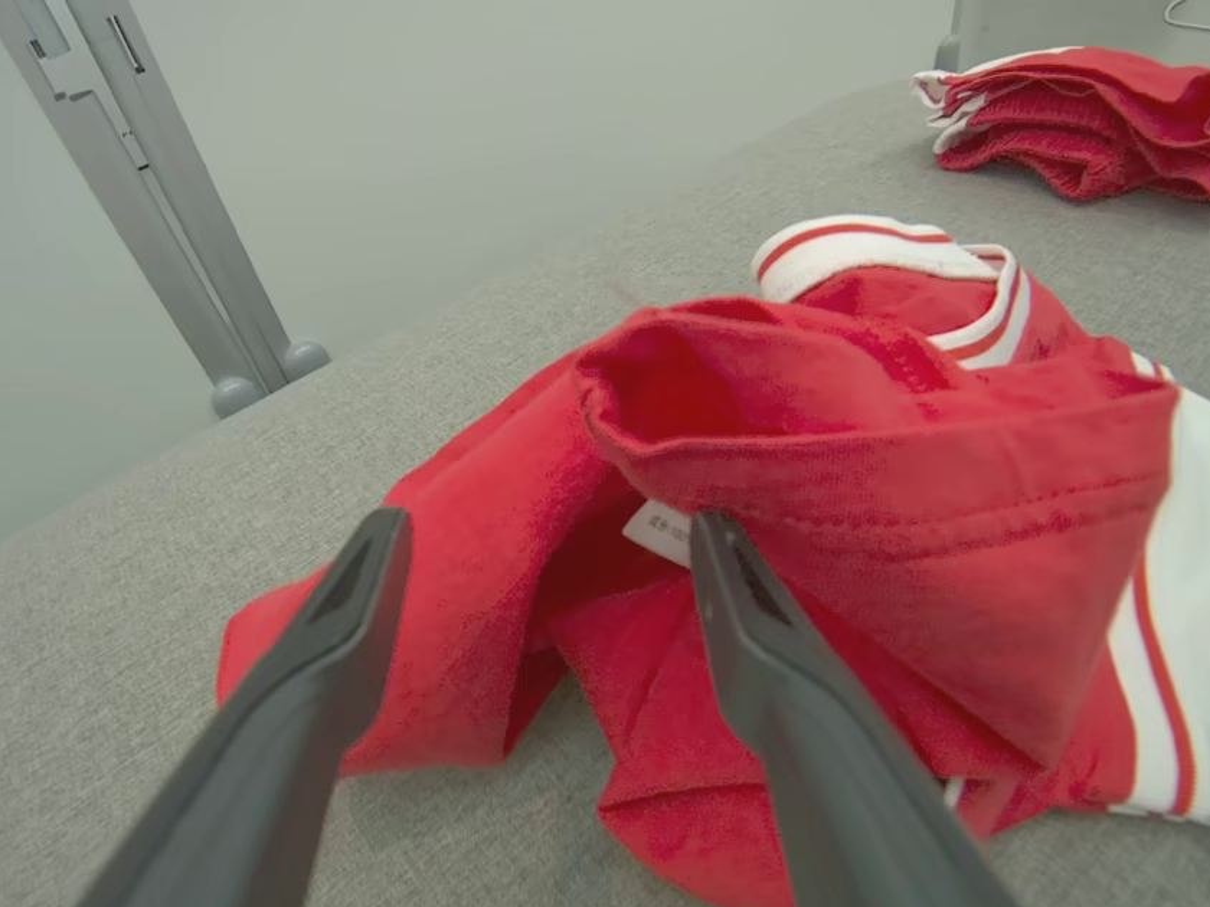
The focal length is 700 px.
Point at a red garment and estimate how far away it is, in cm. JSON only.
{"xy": [1121, 124], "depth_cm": 29.6}
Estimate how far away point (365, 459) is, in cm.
27.1
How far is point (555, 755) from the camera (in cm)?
17.3
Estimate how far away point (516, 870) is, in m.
0.157
